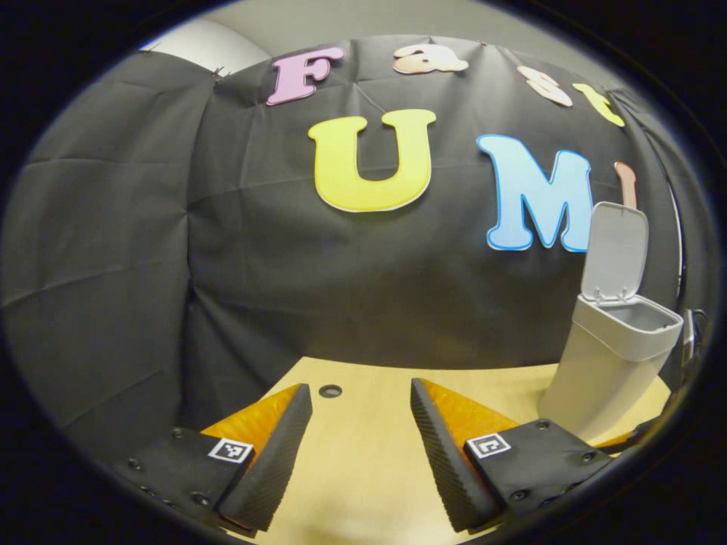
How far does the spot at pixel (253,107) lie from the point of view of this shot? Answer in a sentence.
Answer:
The spot at pixel (253,107) is at a depth of 63.8 cm.
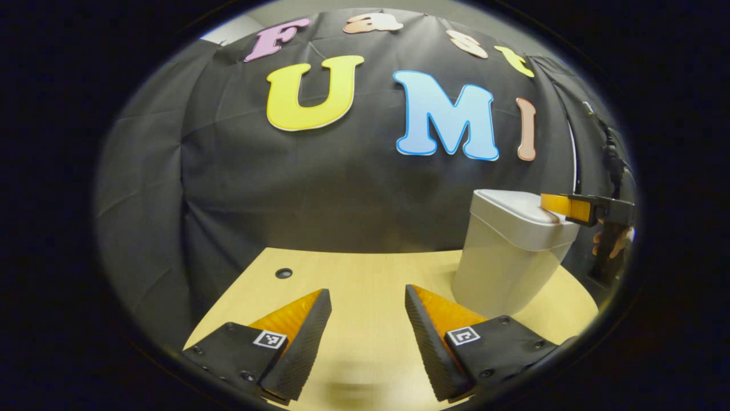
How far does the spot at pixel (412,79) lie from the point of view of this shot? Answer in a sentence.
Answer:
The spot at pixel (412,79) is at a depth of 43.7 cm.
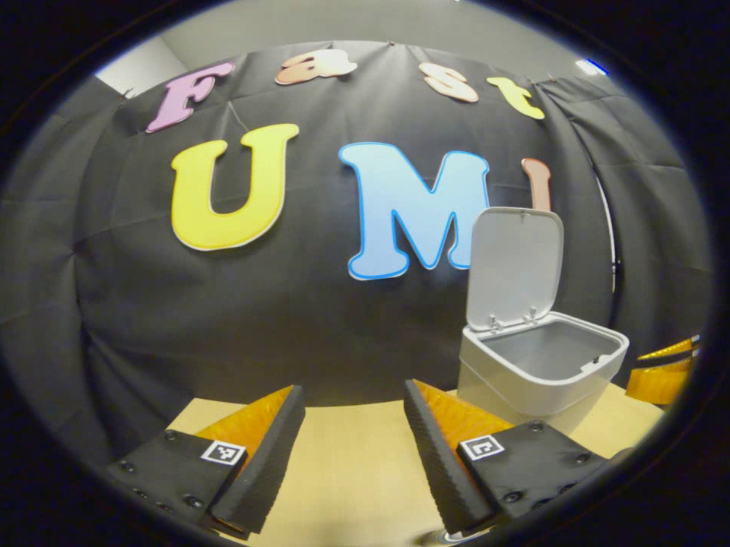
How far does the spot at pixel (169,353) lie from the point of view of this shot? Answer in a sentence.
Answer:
The spot at pixel (169,353) is at a depth of 45.2 cm.
